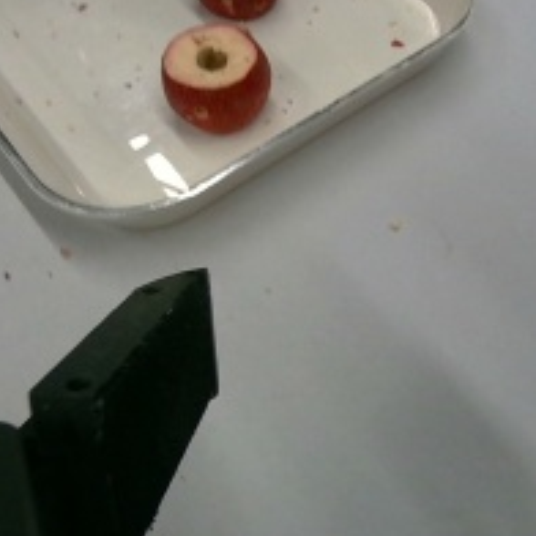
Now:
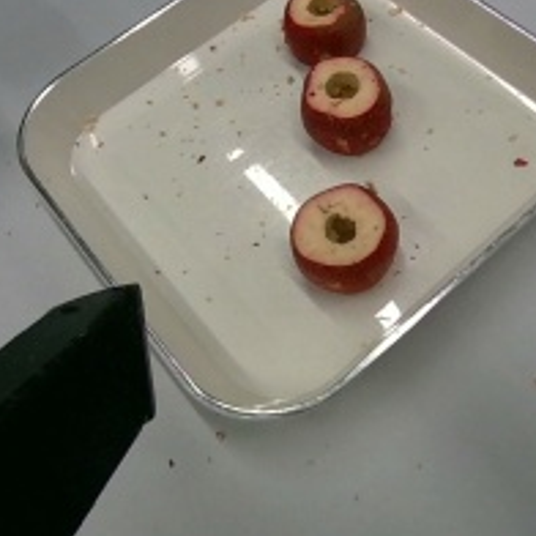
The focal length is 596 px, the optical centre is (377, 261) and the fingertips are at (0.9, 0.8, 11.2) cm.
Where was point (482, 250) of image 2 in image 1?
[347, 94]
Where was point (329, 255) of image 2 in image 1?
[197, 79]
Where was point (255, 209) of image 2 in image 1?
[132, 55]
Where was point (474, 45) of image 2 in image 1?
out of view
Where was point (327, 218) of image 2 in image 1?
[200, 50]
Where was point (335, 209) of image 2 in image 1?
[208, 42]
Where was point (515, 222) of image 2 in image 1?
[381, 73]
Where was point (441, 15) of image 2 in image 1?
out of view
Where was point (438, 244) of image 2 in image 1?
[310, 100]
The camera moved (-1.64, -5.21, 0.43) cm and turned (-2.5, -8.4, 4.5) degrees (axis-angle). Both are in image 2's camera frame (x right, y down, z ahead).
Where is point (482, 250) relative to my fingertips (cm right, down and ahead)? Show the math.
In image 1: (347, 94)
Lens distortion: small
Corrected for the turn = (347, 94) rotated by (2.5, 8.4, -4.5) degrees = (420, 65)
Parallax in y = 65 - 250 = -185 px
Pixels from centre = 65 - 261 = -196 px
Depth = (focal length · move down - pixels from centre · move ahead) / parallax = (596 · (-5.21) - (-196) · 0.43) / (-185) = (-3105.16 - (-84.28)) / (-185) = -3020.88 / (-185) = 16.3 cm
Right of the camera = (x - centre x) · depth / focal length = (482 - 377) · 16.3 / 596 = 2.9 cm
Down from the camera = (y - centre y) · depth / focal length = (250 - 261) · 16.3 / 596 = -0.3 cm
Offset = (right, down, depth) - fingertips = (2.9, -0.3, 16.3) - (0.9, 0.8, 11.2) = (2.0, -1.1, 5.1) cm
Would closing now pinch that exact spot? no
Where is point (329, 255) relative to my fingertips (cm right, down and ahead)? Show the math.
In image 1: (197, 79)
Lens distortion: small
Corrected for the turn = (197, 79) rotated by (2.5, 8.4, -4.5) degrees = (273, 68)
Parallax in y = 68 - 255 = -187 px
Pixels from centre = 68 - 261 = -193 px
Depth = (focal length · move down - pixels from centre · move ahead) / parallax = (596 · (-5.21) - (-193) · 0.43) / (-187) = (-3105.16 - (-82.99)) / (-187) = -3022.17 / (-187) = 16.2 cm
Right of the camera = (x - centre x) · depth / focal length = (329 - 377) · 16.2 / 596 = -1.3 cm
Down from the camera = (y - centre y) · depth / focal length = (255 - 261) · 16.2 / 596 = -0.2 cm
Offset = (right, down, depth) - fingertips = (-1.3, -0.2, 16.2) - (0.9, 0.8, 11.2) = (-2.2, -1.0, 5.0) cm
Would closing now pinch that exact spot? no
